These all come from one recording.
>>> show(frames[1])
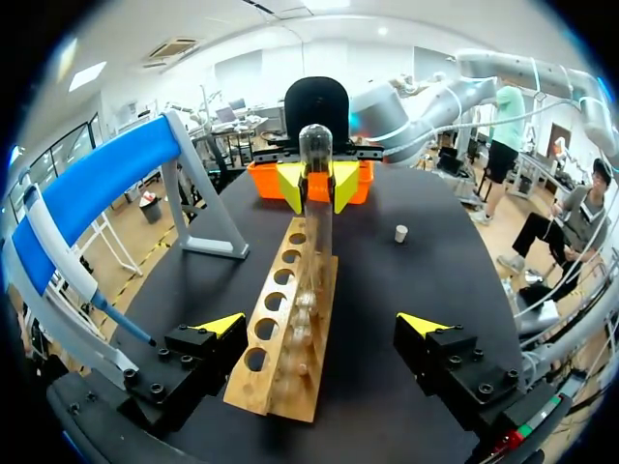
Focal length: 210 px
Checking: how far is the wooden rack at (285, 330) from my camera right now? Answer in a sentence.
The wooden rack at (285, 330) has a depth from the camera of 167 mm.
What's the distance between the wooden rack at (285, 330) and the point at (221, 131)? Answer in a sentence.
Measured in 3D, the distance from the wooden rack at (285, 330) to the point at (221, 131) is 2001 mm.
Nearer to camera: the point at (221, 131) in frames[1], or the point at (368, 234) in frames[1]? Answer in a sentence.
Of the point at (221, 131) in frames[1] and the point at (368, 234) in frames[1], the shallower in depth is the point at (368, 234) in frames[1].
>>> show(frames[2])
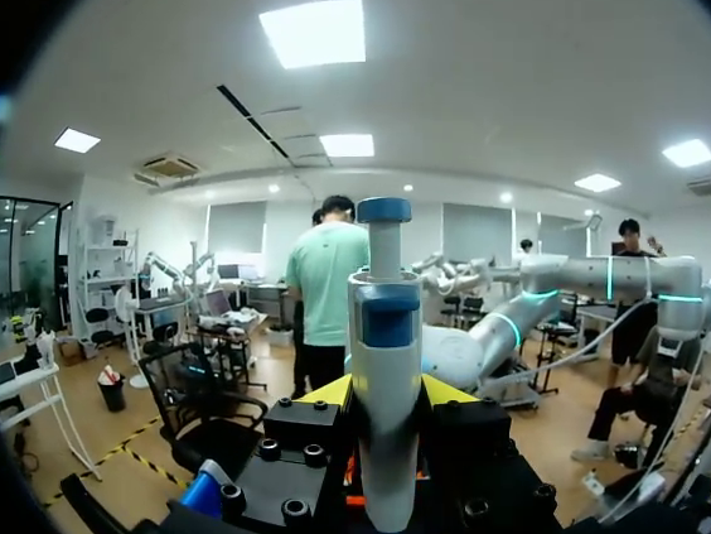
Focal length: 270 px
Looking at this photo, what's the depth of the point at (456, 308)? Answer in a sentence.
From the look of it, the point at (456, 308) is 4017 mm from the camera.
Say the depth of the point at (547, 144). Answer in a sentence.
The point at (547, 144) lies at roughly 2190 mm from the camera.
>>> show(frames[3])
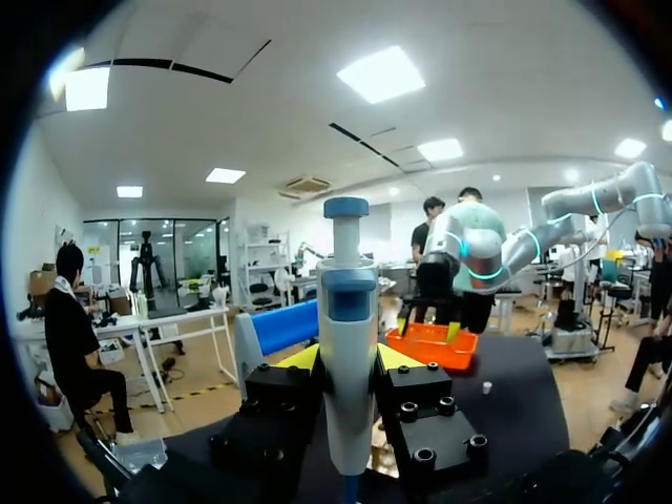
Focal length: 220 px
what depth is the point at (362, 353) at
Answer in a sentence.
Seen from the camera, the point at (362, 353) lies at a depth of 89 mm.
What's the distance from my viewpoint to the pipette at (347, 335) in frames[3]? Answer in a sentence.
Measured from the camera, the pipette at (347, 335) in frames[3] is 87 mm away.
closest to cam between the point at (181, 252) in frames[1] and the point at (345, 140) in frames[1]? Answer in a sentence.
Depth-wise, of the point at (181, 252) in frames[1] and the point at (345, 140) in frames[1], the nearer is the point at (345, 140) in frames[1].
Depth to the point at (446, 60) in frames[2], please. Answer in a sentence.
The point at (446, 60) in frames[2] is at a depth of 1339 mm.
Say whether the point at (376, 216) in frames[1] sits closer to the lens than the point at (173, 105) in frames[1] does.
yes
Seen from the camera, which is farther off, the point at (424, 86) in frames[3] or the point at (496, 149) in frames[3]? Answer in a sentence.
Looking at the point at (424, 86) in frames[3] and the point at (496, 149) in frames[3], the one further back is the point at (496, 149) in frames[3].
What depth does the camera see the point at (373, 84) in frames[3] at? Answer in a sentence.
The range from the camera to the point at (373, 84) in frames[3] is 1481 mm.
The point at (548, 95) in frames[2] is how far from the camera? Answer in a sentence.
The scene depth at the point at (548, 95) in frames[2] is 1378 mm.
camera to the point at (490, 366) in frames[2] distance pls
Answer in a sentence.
Measured from the camera, the point at (490, 366) in frames[2] is 444 mm away.
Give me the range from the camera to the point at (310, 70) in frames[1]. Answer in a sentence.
Measured from the camera, the point at (310, 70) in frames[1] is 3597 mm away.
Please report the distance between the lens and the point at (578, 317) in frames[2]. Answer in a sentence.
The depth of the point at (578, 317) in frames[2] is 2782 mm.
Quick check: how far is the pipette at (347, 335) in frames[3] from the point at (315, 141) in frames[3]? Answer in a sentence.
As the crow flies, the pipette at (347, 335) in frames[3] to the point at (315, 141) in frames[3] is 3028 mm.
